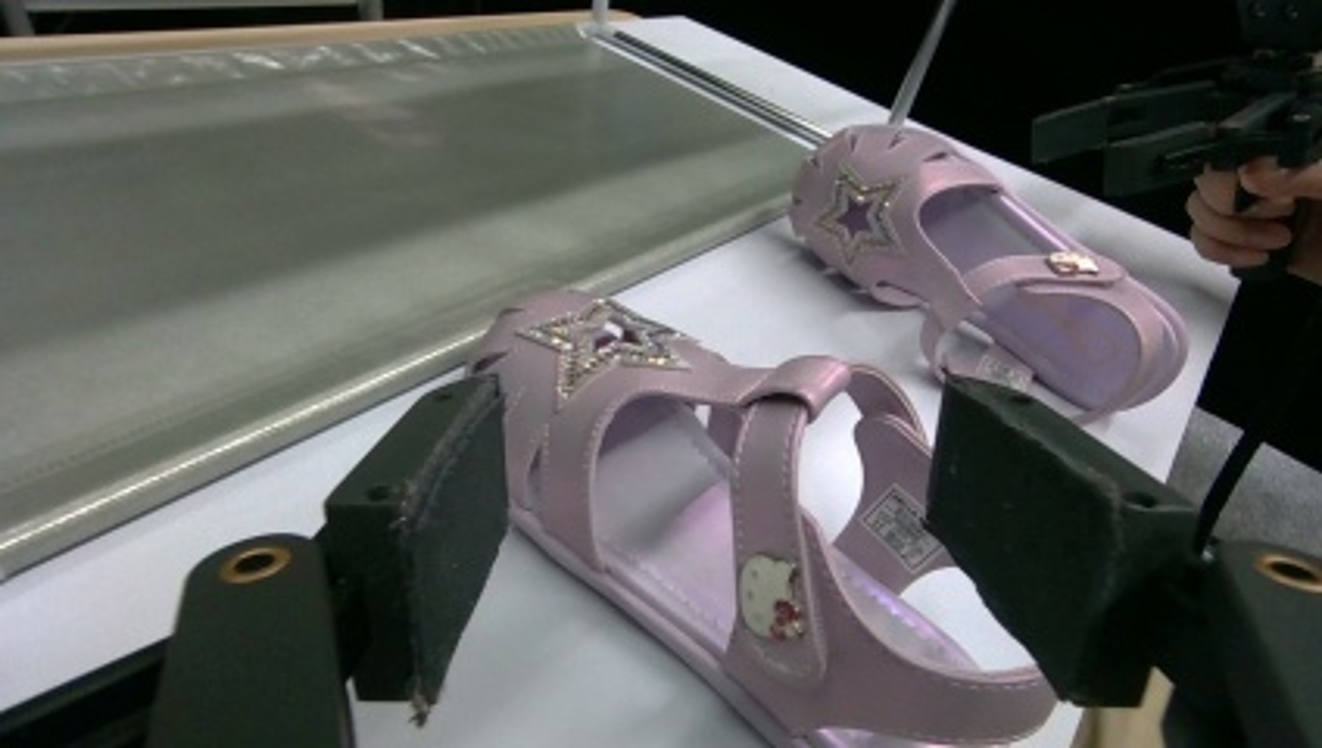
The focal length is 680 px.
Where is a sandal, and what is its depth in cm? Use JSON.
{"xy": [653, 490], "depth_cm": 19.6}
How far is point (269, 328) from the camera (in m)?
0.223
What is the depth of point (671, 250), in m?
0.302
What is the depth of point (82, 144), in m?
0.278
